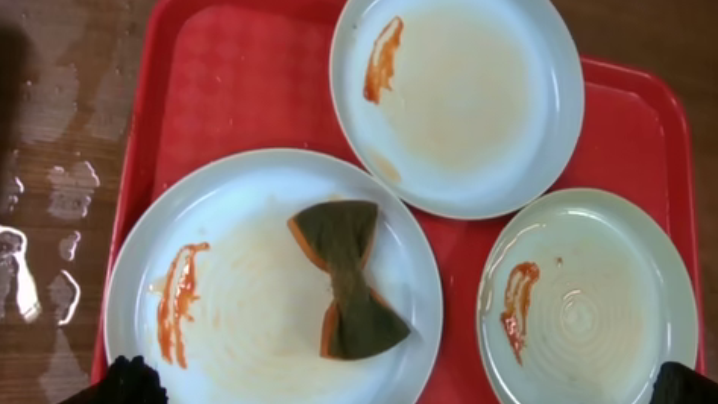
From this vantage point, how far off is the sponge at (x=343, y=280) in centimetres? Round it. about 28 centimetres
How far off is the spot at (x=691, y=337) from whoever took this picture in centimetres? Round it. about 34 centimetres
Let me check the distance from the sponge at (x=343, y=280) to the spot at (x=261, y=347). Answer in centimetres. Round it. about 6 centimetres
